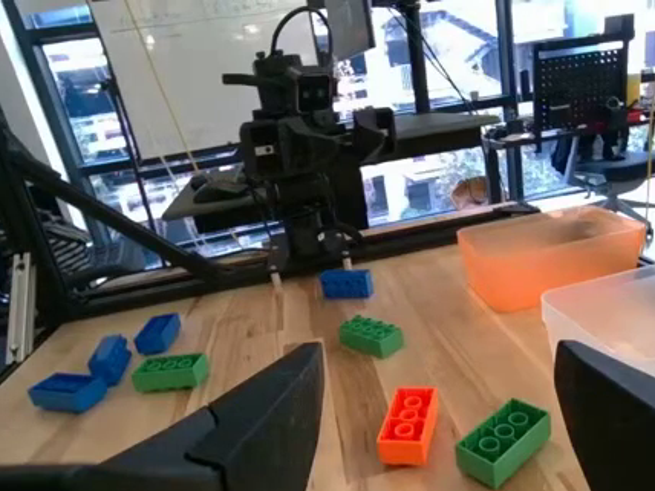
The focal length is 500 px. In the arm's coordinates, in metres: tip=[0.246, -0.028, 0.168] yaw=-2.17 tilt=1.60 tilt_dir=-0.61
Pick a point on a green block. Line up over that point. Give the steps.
Green block: at (508, 436)
Spot straight below the gripper: below the image
Gap right in the image ≈ 0.043 m
Gap up in the image ≈ 0.177 m
Image right, in the arm's axes = (cos(yaw), sin(yaw)) = (cos(-2.17), sin(-2.17)) = (-0.564, -0.826)
Image up, in the arm's axes = (-sin(yaw), cos(yaw)) = (0.826, -0.564)
Move = gap right × image right + gap up × image up = 0.043 × (-0.564, -0.826) + 0.177 × (0.826, -0.564) = (0.122, -0.135) m
Target = tip + move = (0.246, -0.028) + (0.122, -0.135) = (0.368, -0.163) m
Distance to move = √(0.122² + (-0.135)²) = 0.182 m
Lined up before the move (within 0.02 m)? 0.182 ≥ 0.02, so no
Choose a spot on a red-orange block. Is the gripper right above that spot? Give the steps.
Red-orange block: at (407, 425)
Spot straight below the gripper: below the image
Gap right in the image ≈ -0.023 m
Gap up in the image ≈ 0.201 m
Image right, in the arm's axes = (cos(yaw), sin(yaw)) = (cos(-2.17), sin(-2.17)) = (-0.564, -0.826)
Image up, in the arm's axes = (-sin(yaw), cos(yaw)) = (0.826, -0.564)
Move = gap right × image right + gap up × image up = -0.023 × (-0.564, -0.826) + 0.201 × (0.826, -0.564) = (0.179, -0.094) m
Target = tip + move = (0.246, -0.028) + (0.179, -0.094) = (0.425, -0.122) m
Distance to move = √(0.179² + (-0.094)²) = 0.202 m
Lined up (within 0.02 m)? 0.202 ≥ 0.02, so no
